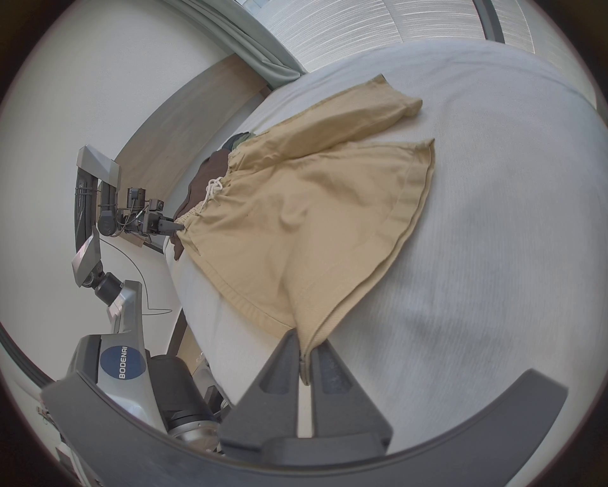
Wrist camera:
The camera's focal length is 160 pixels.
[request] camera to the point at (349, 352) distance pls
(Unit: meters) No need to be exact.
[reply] 0.10
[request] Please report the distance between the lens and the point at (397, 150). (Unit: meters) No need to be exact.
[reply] 0.15
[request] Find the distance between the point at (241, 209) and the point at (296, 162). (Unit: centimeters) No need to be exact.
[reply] 12
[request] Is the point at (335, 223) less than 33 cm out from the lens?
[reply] yes
